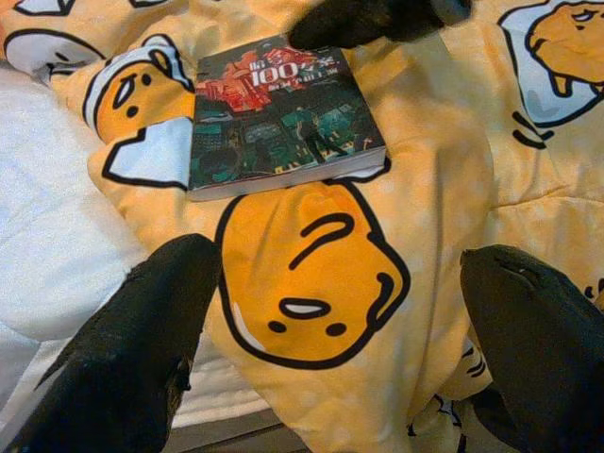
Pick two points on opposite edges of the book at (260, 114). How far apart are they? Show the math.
Physical span ≈ 13.6 cm
Edge pixels: (194, 127), (362, 95)
Apparent span = sqrt((362 - 194)^2 + (127 - 95)^2) = 171 px
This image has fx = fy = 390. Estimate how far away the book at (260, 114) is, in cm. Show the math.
Depth = focal length * physical span / apparent span = 390 * 13.6 / 171 = 31.0 cm
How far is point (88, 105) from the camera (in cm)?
34.2
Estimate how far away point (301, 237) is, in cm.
25.2
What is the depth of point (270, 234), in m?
0.255
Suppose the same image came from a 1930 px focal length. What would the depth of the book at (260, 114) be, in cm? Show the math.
Depth = focal length * physical span / apparent span = 1930 * 13.6 / 171 = 153.5 cm
